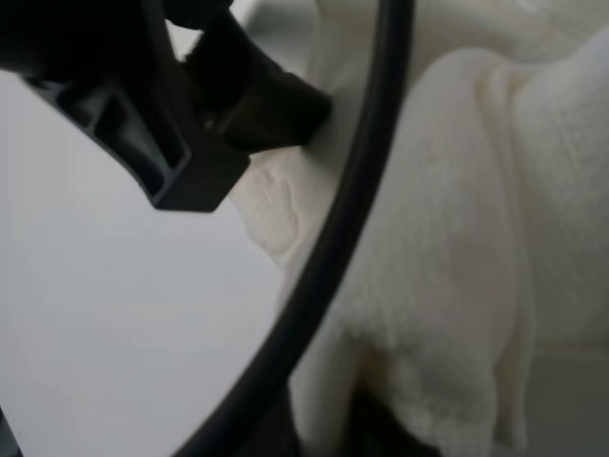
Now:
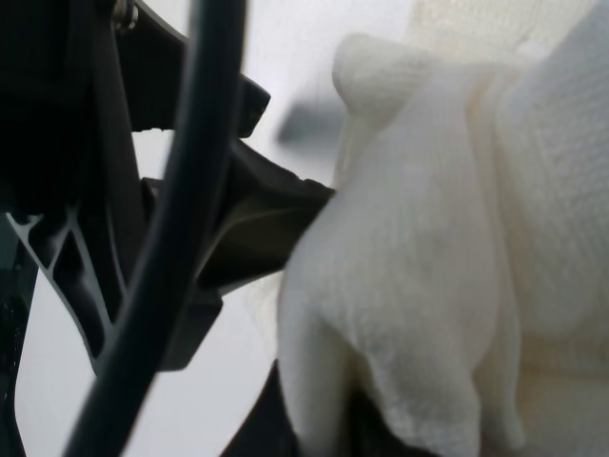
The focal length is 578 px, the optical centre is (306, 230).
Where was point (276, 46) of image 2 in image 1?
out of view
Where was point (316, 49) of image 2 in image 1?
out of view
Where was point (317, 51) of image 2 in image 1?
out of view
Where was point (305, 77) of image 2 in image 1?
out of view
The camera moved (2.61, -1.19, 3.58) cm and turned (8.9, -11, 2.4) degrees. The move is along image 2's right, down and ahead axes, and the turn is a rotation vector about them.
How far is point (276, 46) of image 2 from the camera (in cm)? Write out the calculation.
Same point in image 1: out of view, so can't triangulate
Estimated depth: about 21.0 cm
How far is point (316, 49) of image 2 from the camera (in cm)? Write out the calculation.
Same point in image 1: out of view, so can't triangulate
Estimated depth: about 19.1 cm
